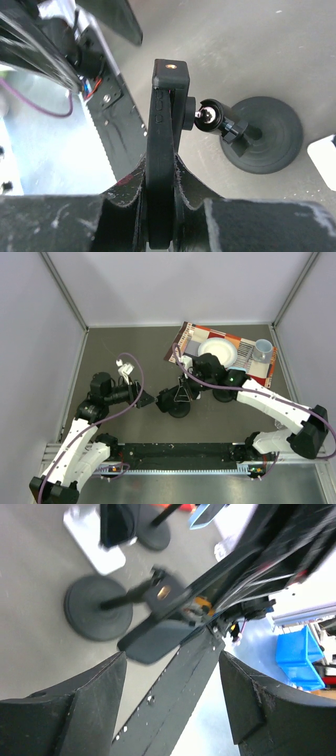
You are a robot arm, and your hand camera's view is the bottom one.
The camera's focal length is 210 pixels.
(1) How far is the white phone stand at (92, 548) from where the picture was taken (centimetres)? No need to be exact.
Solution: 35
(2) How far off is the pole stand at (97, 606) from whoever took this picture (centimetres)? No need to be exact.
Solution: 33
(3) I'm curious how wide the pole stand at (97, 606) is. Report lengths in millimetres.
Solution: 117
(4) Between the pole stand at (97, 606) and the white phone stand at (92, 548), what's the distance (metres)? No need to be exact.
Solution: 0.10
